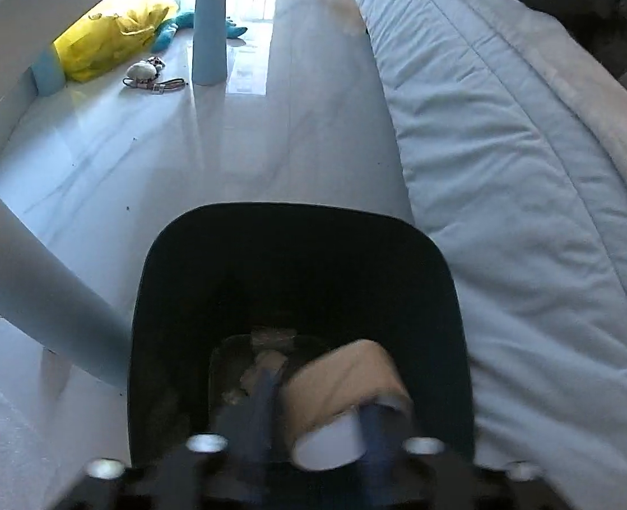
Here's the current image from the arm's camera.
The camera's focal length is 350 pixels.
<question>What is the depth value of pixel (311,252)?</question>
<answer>around 11.4 inches</answer>
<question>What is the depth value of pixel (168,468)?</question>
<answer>around 2.5 inches</answer>
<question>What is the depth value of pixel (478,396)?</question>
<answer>around 8.2 inches</answer>
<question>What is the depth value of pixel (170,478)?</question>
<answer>around 2.3 inches</answer>
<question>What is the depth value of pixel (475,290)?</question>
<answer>around 10.2 inches</answer>
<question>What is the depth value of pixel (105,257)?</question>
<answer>around 19.1 inches</answer>
